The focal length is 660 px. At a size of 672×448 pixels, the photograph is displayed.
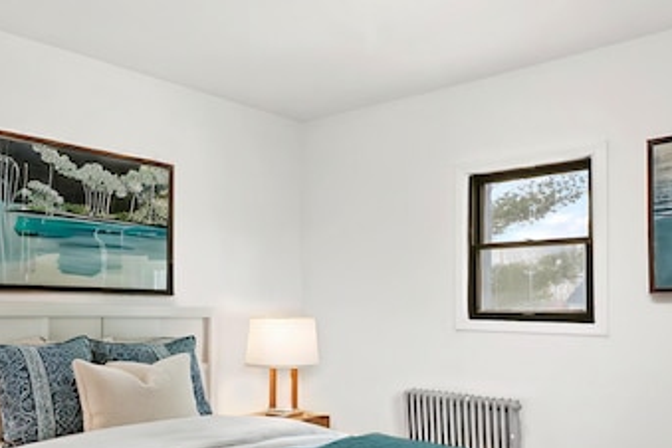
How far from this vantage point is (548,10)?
324 centimetres

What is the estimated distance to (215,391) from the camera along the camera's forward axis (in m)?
4.33

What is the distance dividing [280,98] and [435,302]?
1750 millimetres

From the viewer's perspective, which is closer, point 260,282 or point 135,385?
point 135,385

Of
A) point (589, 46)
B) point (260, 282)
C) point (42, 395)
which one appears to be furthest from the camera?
point (260, 282)

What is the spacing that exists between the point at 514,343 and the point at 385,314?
3.32ft

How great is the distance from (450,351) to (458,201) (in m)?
0.97

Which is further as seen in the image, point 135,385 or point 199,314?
point 199,314

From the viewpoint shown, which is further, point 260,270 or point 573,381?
point 260,270

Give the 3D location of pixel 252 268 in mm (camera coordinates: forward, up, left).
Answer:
(4777, -330, 577)

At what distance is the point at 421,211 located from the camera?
445 cm

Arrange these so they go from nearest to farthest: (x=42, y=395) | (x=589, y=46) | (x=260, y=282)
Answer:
(x=42, y=395) → (x=589, y=46) → (x=260, y=282)

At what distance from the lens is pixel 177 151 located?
444cm

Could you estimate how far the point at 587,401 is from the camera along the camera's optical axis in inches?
138

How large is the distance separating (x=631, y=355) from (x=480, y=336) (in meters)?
0.96

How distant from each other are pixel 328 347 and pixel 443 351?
1.03m

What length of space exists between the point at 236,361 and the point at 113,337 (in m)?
0.95

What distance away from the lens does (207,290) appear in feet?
14.7

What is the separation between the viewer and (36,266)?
3714mm

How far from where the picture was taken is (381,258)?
182 inches

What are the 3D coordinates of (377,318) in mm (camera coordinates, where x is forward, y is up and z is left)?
(4602, -668, -299)

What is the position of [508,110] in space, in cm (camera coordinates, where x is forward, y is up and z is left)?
(406, 69, -106)

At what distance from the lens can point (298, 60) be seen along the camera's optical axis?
401 centimetres
